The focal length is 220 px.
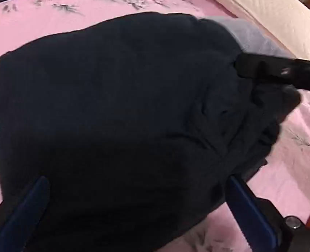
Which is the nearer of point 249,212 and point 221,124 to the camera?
point 249,212

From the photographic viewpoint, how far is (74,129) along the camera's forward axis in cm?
11.7

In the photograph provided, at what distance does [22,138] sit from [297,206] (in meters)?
0.254

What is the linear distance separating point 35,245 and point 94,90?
0.097 meters

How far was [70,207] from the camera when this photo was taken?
106mm

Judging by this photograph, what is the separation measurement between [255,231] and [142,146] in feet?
0.241

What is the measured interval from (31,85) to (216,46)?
0.131 metres

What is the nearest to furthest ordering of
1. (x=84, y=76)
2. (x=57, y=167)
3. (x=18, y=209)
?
(x=18, y=209) → (x=57, y=167) → (x=84, y=76)

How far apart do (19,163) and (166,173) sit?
0.277ft

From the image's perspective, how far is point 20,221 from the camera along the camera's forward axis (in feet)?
0.235

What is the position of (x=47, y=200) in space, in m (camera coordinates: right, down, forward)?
(-0.054, 0.039, 0.101)

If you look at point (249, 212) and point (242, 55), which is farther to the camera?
point (242, 55)

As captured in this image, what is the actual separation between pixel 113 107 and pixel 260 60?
0.102 meters

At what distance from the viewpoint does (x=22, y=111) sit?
0.120 metres

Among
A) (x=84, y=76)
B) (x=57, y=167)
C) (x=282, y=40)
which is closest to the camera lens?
(x=57, y=167)

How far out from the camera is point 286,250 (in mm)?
57

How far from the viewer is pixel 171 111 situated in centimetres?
13.1

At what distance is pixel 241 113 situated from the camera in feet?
0.473

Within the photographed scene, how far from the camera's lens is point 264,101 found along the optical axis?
0.146 meters

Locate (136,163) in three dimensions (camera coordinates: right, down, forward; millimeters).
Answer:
(-10, 21, 120)

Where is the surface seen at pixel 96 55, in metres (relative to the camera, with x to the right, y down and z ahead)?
(-0.038, -0.046, 0.138)

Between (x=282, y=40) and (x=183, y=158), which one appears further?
(x=282, y=40)

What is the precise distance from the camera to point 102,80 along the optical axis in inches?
5.18
